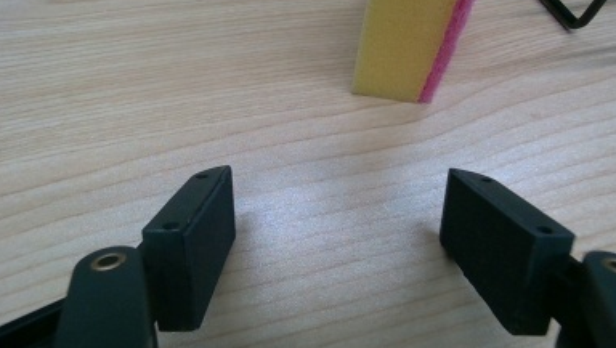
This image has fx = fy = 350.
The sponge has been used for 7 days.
Is the spot at pixel (405,45) less than 0.09 m away from where the picture was taken? Answer: No.
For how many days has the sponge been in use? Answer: The sponge has been in use for 7 days.
Does the spot at pixel (294,175) or the spot at pixel (482,242) sit farther from the camera? Answer: The spot at pixel (294,175).
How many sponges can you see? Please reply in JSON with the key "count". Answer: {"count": 1}
please estimate depth for the sponge located at (414,34)
Answer in meters. Answer: 0.110 m.
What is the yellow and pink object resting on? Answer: It is resting on a light wooden surface.
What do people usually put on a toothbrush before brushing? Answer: Toothpaste
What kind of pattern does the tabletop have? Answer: Wavy wood grain
Straight-line distance, the spot at pixel (278,210) to the sponge located at (414,34)? Answer in meters. Answer: 0.071 m.
